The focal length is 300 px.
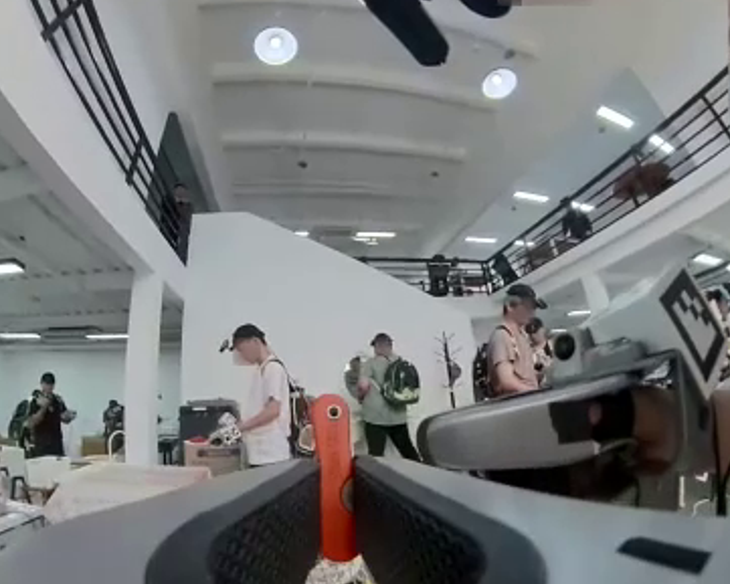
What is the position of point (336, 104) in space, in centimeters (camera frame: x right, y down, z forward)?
(-43.6, -325.2, 483.4)

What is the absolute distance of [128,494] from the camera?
89.2 centimetres

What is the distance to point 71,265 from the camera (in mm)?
2540

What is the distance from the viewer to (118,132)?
6.534 feet

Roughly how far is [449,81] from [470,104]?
0.623 m

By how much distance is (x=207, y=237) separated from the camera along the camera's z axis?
368.6 centimetres

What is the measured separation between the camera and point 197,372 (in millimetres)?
2999

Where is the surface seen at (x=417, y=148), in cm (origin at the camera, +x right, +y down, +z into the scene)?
(107.5, -287.9, 585.8)

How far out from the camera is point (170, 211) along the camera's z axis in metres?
3.399

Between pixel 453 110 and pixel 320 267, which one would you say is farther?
pixel 453 110

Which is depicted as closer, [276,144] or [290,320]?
[290,320]

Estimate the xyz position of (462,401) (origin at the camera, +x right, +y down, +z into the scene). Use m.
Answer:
(1.209, 1.326, 3.541)

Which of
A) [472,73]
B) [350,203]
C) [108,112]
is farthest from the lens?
[350,203]

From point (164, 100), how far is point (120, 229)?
243.8 centimetres

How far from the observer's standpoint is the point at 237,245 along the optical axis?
12.251 ft

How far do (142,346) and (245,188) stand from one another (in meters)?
4.765

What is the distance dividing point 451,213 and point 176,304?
6.626 m

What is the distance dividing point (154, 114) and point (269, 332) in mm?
2985

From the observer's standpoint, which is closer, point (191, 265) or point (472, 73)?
point (191, 265)

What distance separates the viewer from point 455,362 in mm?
3790

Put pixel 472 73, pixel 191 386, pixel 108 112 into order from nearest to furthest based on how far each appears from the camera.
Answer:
1. pixel 108 112
2. pixel 191 386
3. pixel 472 73

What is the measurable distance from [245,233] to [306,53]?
9.557 ft

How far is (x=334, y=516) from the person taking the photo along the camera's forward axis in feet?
0.314
